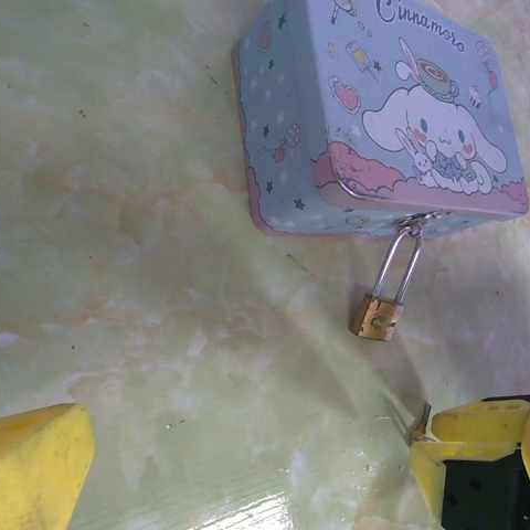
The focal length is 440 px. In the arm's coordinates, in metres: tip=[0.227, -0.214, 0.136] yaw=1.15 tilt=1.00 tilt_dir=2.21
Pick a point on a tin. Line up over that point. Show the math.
Tin: at (379, 110)
Where the gripper would land: (138, 400)
Error right in the image ≈ 0.076 m
Error up in the image ≈ 0.138 m
Image right, in the arm's axes = (cos(yaw), sin(yaw)) = (cos(1.15), sin(1.15)) = (0.408, 0.913)
Image up, in the arm's axes = (-sin(yaw), cos(yaw)) = (-0.913, 0.408)
Move = error right * image right + error up * image up = 0.076 * (0.408, 0.913) + 0.138 * (-0.913, 0.408) = (-0.095, 0.126) m
Target = tip + move = (0.227, -0.214) + (-0.095, 0.126) = (0.132, -0.088) m
Length of the move = sqrt((-0.095)^2 + 0.126^2) = 0.158 m
Lined up already (within 0.02 m)? 0.158 >= 0.02, so no
